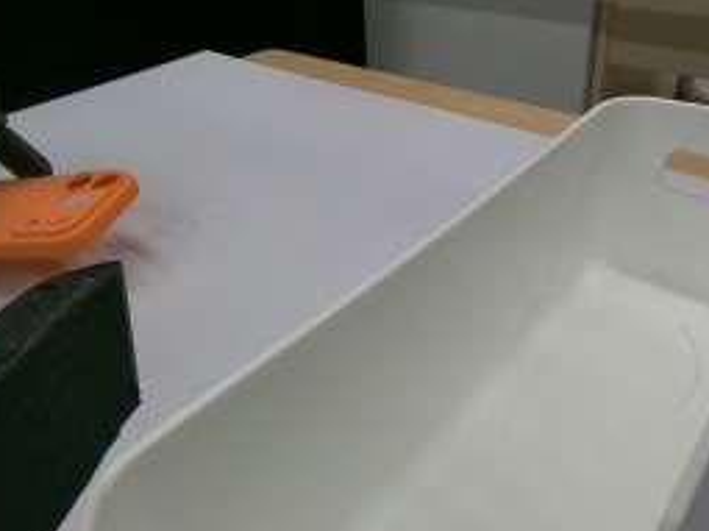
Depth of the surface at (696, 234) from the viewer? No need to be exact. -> 28cm.
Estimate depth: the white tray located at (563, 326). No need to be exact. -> 28cm.
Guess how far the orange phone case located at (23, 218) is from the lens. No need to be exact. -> 34cm.
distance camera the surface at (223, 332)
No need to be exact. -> 31cm.
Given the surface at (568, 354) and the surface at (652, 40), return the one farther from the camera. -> The surface at (652, 40).
